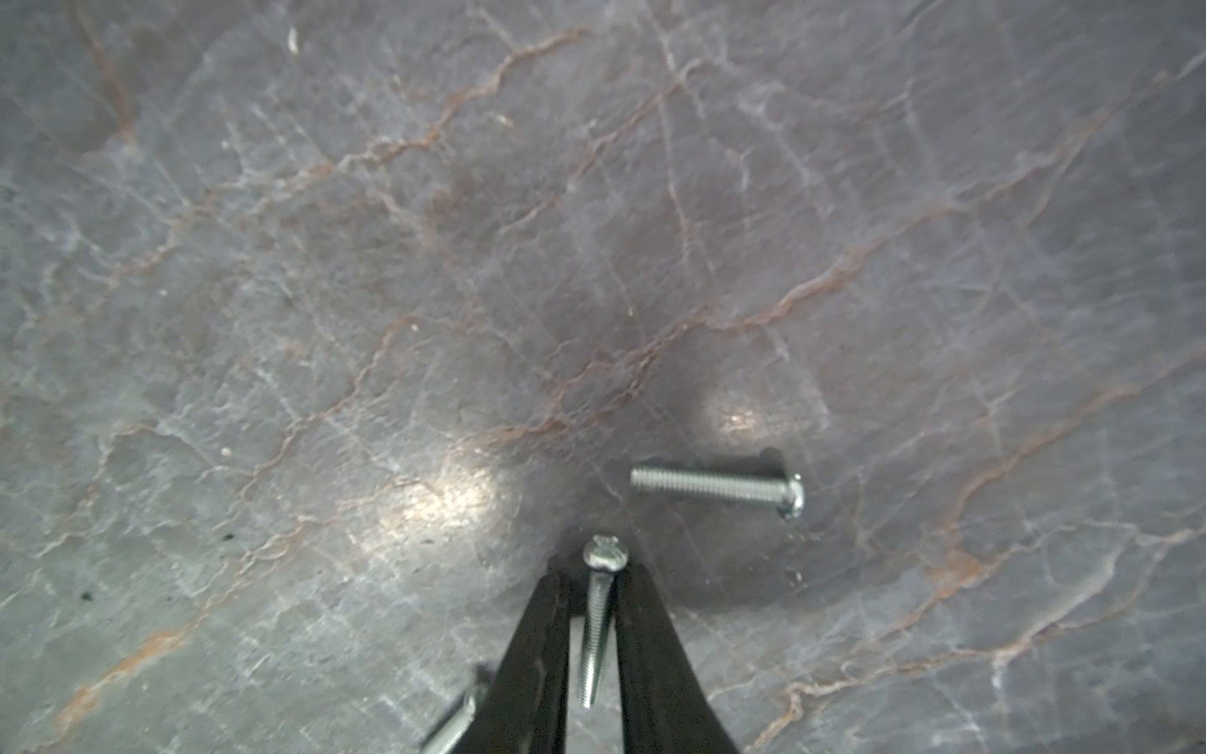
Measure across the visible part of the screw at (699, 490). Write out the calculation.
Actual size ≈ 3.6 cm
Edges: (634, 487), (805, 497)
Size in the image = sqrt((805 - 634)^2 + (497 - 487)^2) = 171 px
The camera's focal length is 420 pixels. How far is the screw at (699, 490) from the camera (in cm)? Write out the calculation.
Distance = focal length * actual size / size in the image = 420 * 3.6 / 171 = 8.8 cm
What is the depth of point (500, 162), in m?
0.074
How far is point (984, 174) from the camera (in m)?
0.073
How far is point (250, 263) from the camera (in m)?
0.080
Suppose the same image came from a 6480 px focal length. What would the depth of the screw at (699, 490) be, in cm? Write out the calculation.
Distance = focal length * actual size / size in the image = 6480 * 3.6 / 171 = 136.4 cm
